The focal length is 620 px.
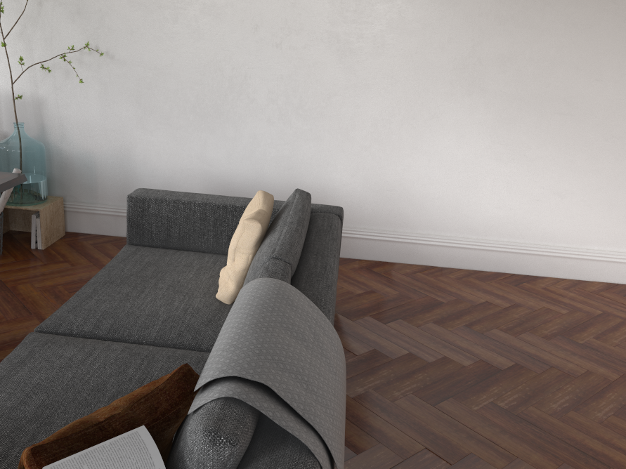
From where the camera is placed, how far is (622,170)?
439cm

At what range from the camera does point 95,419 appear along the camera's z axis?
4.78 ft

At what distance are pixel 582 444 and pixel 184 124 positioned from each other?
3.24 m

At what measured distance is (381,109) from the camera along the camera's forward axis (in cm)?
437

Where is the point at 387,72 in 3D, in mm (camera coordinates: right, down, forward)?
(512, -1114, 4289)

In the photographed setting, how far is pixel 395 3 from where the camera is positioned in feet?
13.6

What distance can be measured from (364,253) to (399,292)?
2.08 ft

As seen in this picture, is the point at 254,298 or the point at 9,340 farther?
the point at 9,340

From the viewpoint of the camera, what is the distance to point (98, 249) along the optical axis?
447 cm

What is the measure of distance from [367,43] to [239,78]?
0.92 meters

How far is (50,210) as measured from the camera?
174 inches

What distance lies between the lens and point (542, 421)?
9.31 ft

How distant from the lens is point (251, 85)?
172 inches

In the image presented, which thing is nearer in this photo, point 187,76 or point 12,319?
point 12,319

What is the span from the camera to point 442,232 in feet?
15.1

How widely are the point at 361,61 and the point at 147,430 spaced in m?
3.34

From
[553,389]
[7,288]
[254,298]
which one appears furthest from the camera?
[7,288]

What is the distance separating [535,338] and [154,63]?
3100 mm

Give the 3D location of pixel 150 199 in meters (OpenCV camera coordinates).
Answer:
(-0.92, -0.20, 3.53)

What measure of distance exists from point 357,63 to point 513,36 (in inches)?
41.5

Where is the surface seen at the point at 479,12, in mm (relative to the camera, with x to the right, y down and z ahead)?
(1103, -1472, 4132)

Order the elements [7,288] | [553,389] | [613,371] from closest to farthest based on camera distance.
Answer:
[553,389] → [613,371] → [7,288]
